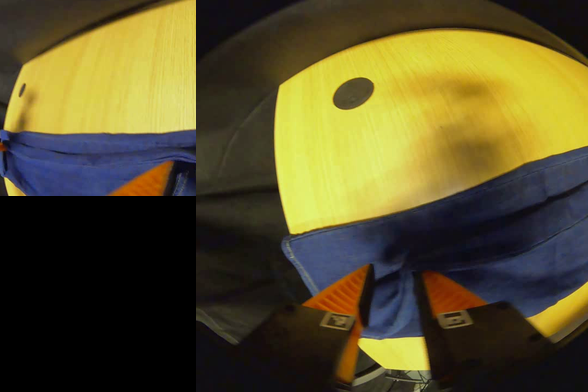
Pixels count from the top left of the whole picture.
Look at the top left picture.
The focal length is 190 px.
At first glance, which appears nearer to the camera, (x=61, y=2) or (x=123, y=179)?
(x=123, y=179)

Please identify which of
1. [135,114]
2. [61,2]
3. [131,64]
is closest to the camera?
[135,114]

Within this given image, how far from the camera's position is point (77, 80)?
0.390 meters

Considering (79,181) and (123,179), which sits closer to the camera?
(123,179)

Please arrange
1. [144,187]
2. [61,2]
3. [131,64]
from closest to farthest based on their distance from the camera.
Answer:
[144,187] < [131,64] < [61,2]

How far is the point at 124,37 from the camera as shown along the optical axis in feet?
1.144

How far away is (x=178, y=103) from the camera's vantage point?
21.3 centimetres

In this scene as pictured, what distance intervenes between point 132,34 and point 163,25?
0.065 m

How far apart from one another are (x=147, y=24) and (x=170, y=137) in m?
0.236

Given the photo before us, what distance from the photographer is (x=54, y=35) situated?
492 millimetres

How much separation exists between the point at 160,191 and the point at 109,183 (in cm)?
14.6

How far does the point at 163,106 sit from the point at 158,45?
0.392 ft

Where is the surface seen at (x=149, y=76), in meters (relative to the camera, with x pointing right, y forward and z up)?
(0.074, 0.263, 0.034)

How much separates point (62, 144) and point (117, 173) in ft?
0.467

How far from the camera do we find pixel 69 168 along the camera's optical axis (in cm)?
28.9

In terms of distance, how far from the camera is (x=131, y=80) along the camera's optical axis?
11.16 inches

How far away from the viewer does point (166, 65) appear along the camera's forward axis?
9.79 inches

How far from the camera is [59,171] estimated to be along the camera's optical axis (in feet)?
1.012

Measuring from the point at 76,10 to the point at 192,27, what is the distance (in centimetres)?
26.0

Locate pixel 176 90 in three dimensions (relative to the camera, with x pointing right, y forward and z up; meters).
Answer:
(0.099, 0.222, 0.011)

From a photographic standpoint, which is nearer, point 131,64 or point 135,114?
point 135,114

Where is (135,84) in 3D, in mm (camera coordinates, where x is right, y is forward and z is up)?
(56, 274, 22)

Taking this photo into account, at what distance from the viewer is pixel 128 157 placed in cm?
21.1
